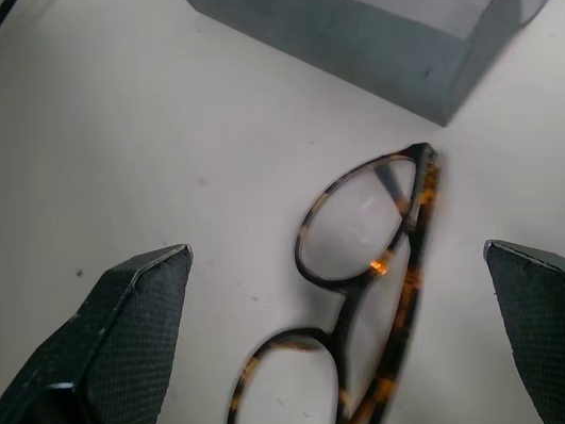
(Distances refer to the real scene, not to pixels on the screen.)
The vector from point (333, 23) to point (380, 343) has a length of 0.12 meters.
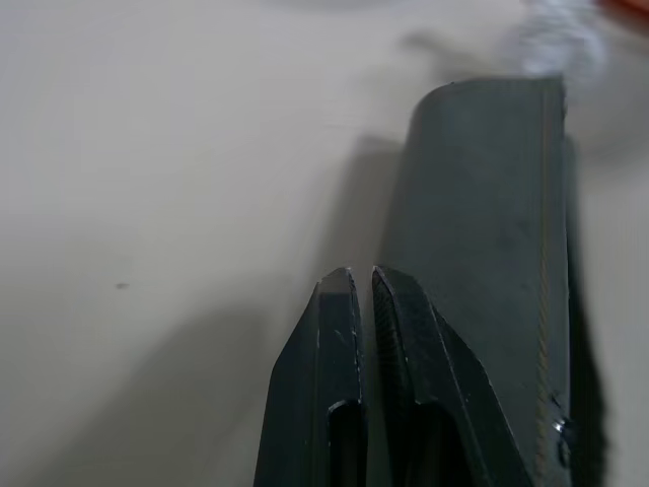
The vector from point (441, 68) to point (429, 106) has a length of 0.07 meters.
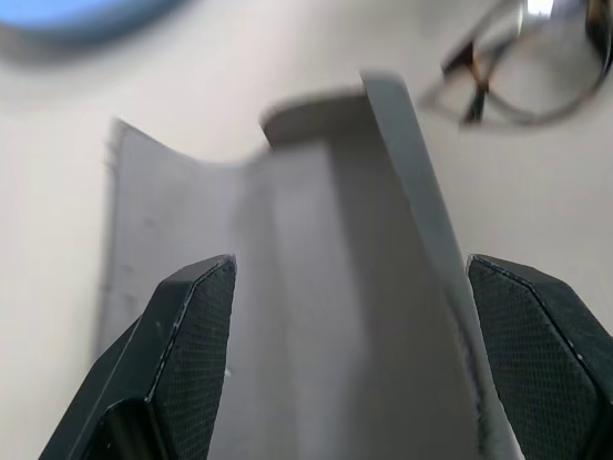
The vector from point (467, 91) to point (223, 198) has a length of 0.11 meters.
